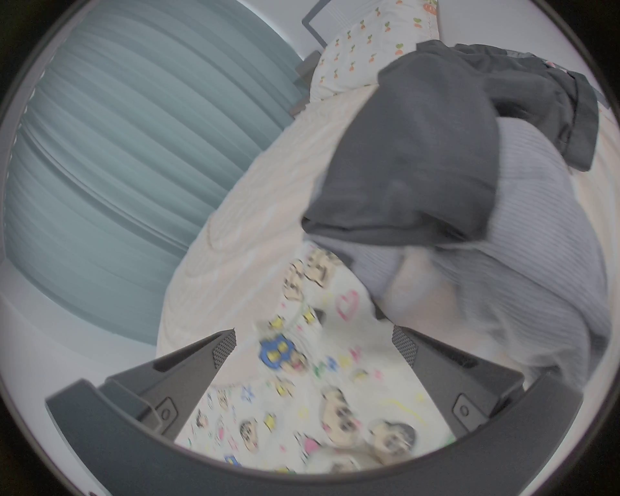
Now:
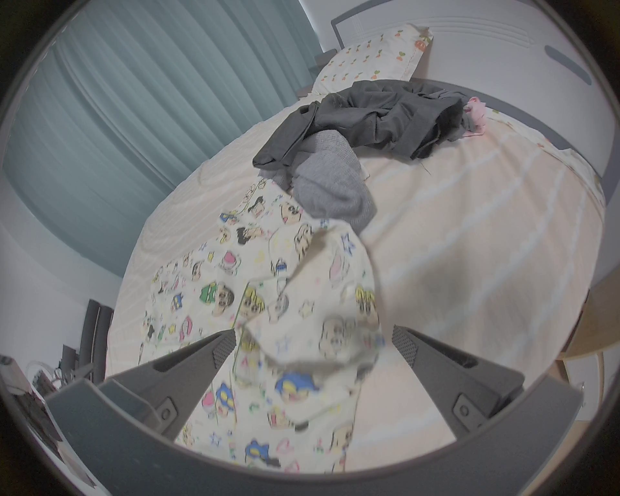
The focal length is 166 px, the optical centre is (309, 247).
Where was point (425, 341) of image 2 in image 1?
on the gripper
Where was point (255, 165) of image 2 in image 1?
[311, 226]
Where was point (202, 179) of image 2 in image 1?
[212, 241]
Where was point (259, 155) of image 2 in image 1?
[325, 205]
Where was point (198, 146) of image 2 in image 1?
[200, 199]
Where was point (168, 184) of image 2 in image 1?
[179, 246]
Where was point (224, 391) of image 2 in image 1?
out of view
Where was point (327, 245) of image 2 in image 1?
out of view
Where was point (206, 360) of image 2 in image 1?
on the gripper
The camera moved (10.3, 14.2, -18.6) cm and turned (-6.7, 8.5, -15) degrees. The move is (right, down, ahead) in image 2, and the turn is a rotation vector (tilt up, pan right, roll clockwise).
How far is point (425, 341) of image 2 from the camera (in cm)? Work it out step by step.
Same point in image 1: it moves with the camera, so can't triangulate
Depth: about 6.4 cm
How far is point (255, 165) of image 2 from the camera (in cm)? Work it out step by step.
Same point in image 1: (311, 226)
Lens distortion: too large to triangulate
Depth: about 32.3 cm
